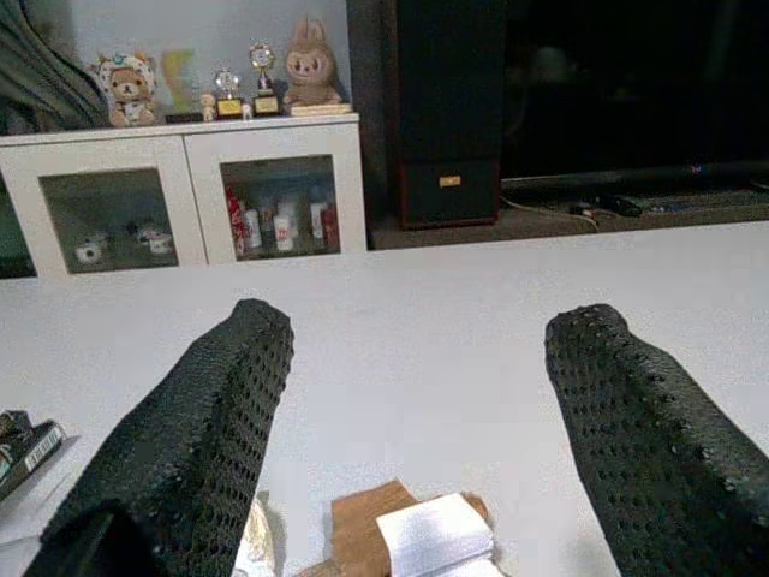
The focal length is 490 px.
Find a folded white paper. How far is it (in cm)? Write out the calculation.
Pixel: (415, 542)
Edges: (388, 548), (491, 531)
Span in pixels = sqrt((491 - 388)^2 + (548 - 531)^2) = 104 px
Real span: about 4.6 cm
Depth = focal length * real span / span in pixels = 490 * 4.6 / 104 = 21.7 cm
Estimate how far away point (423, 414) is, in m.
0.336
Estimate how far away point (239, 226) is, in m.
1.130
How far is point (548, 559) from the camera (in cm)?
22.5
